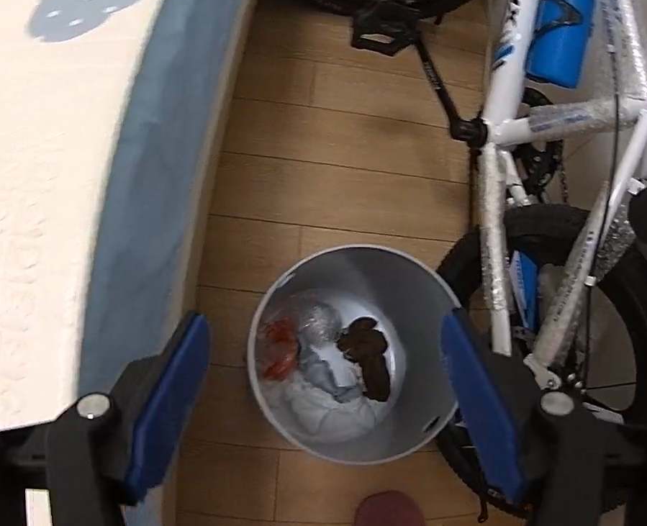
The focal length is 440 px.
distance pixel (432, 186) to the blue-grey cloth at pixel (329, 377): 397 mm.
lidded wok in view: No.
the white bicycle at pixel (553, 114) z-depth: 445 mm.
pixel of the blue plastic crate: Not in frame.
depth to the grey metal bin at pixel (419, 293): 505 mm.
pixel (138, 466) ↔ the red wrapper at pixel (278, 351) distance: 561 mm.
